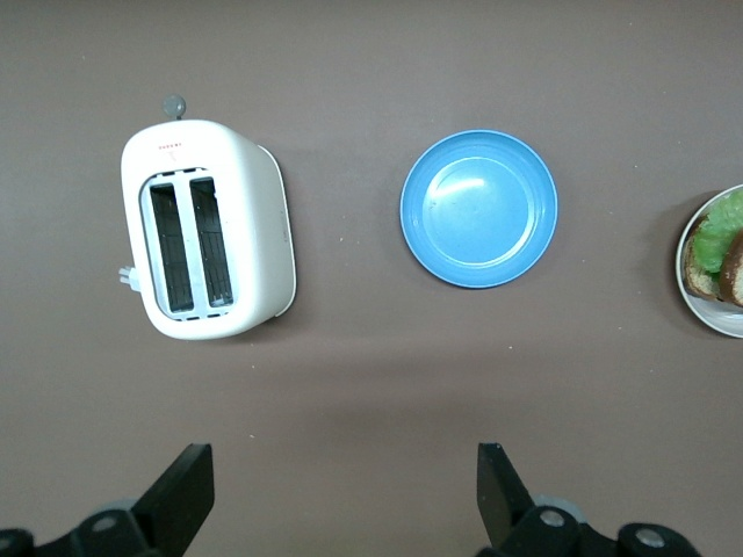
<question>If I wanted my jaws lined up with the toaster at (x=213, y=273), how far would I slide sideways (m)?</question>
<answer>Left by 0.158 metres</answer>
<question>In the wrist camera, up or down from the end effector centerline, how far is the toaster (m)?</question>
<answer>Up by 0.046 metres</answer>
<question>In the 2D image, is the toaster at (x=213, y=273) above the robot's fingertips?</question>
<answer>Yep</answer>
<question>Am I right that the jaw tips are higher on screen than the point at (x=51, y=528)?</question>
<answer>Yep</answer>
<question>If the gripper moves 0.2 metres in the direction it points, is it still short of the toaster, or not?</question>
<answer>Yep</answer>
